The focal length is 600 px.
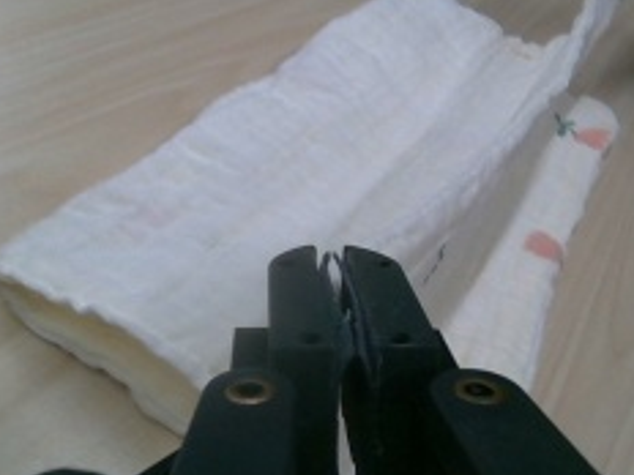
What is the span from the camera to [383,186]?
22.1cm

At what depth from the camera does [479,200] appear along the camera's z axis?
245mm

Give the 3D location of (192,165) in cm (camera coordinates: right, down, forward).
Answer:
(-4.2, -2.4, 19.7)

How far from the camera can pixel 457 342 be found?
0.194m

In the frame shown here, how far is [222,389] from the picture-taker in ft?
0.229

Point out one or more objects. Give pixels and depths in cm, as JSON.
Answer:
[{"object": "cloth", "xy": [296, 165], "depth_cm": 20.8}]

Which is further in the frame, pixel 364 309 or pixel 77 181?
pixel 77 181

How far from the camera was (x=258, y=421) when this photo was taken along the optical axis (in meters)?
0.065

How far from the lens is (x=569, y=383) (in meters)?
0.197

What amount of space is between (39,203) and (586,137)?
259 mm

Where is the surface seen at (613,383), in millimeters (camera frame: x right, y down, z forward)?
(98, 49, 203)

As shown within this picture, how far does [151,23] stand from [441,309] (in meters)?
0.182

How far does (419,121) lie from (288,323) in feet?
0.630

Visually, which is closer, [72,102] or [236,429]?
[236,429]

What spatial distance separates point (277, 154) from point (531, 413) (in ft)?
0.509

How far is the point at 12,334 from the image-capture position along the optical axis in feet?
0.496

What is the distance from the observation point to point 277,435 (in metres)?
0.063

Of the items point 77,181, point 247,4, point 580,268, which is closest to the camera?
point 77,181
